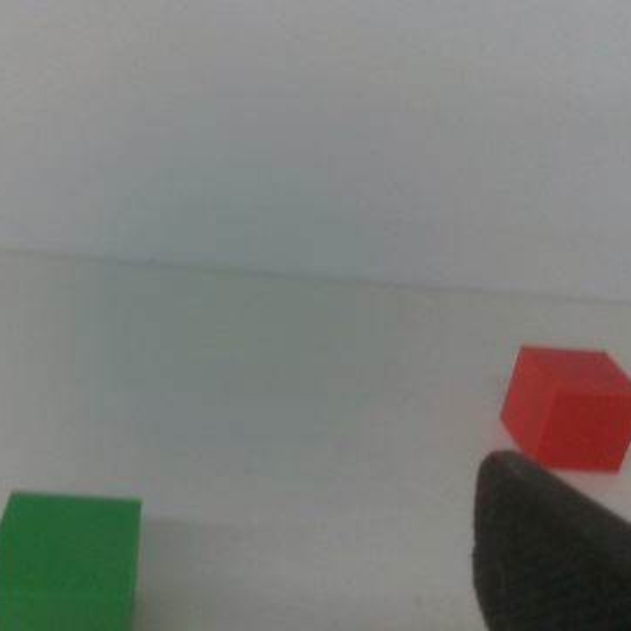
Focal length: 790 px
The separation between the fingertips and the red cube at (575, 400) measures 36cm.
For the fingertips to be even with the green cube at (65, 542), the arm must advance 14cm.
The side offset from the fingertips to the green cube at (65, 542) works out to 6cm left.
